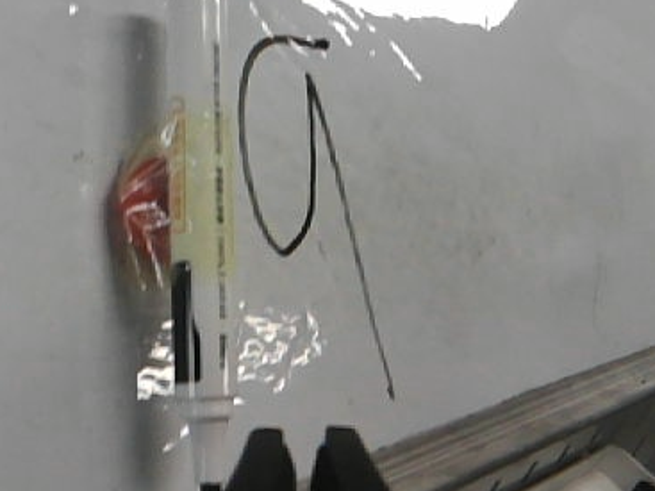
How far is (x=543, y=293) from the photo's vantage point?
358 millimetres

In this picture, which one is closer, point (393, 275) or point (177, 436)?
point (177, 436)

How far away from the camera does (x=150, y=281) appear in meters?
0.220

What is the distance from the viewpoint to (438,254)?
0.312 meters

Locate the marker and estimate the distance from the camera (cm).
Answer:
[193,204], 20.8 cm

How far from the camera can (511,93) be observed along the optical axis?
36.6 centimetres

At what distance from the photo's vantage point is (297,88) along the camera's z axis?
273 millimetres

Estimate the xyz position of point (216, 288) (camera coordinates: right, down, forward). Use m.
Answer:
(-0.026, 0.010, 0.208)

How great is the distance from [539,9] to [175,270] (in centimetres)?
25.5

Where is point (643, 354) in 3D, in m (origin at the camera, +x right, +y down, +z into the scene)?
(0.145, 0.050, 0.410)

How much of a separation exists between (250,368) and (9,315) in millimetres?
71

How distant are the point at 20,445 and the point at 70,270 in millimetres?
41

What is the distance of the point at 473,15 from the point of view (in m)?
0.355

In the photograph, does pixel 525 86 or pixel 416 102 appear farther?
pixel 525 86

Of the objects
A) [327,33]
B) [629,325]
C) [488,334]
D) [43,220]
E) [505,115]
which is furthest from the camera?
[629,325]

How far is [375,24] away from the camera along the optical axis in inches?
12.12

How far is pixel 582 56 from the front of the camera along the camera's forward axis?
0.419 m
